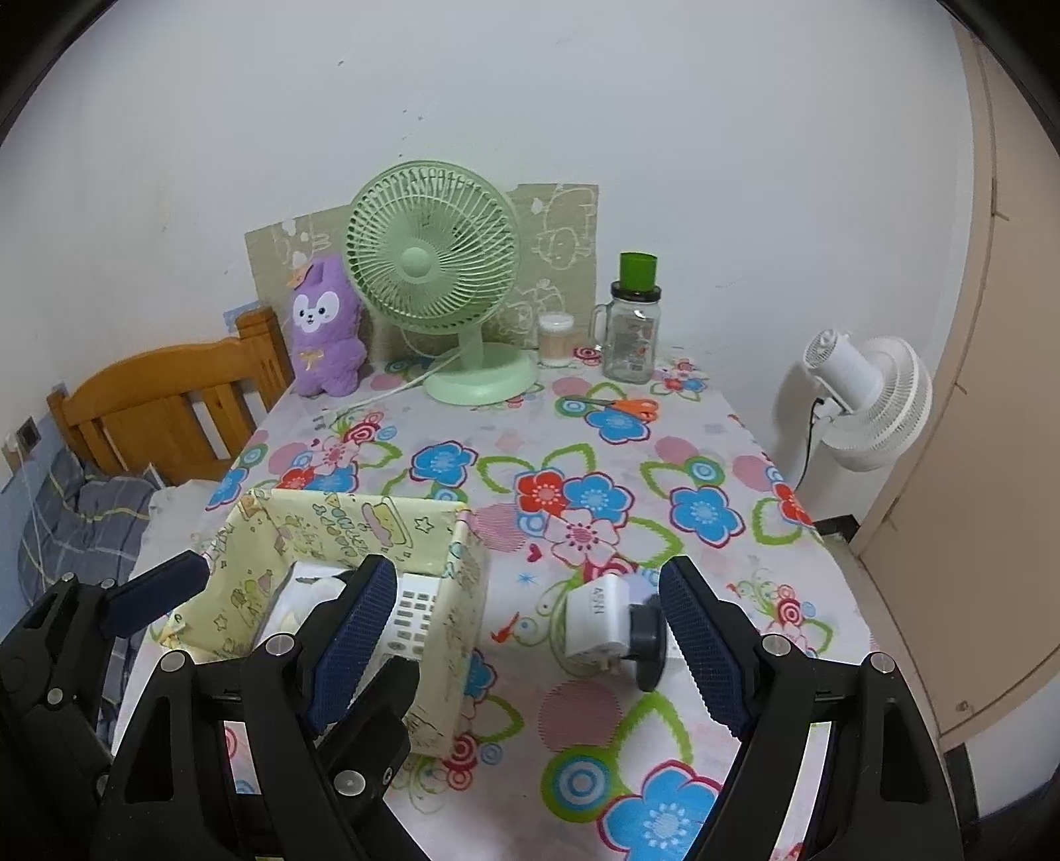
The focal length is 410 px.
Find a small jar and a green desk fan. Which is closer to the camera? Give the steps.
Small jar: pixel (555, 338), depth ≈ 60.3 cm
Green desk fan: pixel (438, 279), depth ≈ 40.1 cm
Compare the depths: 40.1 < 60.3
Answer: green desk fan
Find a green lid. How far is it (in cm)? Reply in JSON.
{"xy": [637, 271], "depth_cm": 48.6}
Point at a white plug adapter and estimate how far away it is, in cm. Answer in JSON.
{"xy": [607, 623], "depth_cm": 25.1}
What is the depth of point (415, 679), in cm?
10.1
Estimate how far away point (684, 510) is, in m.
0.381
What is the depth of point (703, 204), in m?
0.534
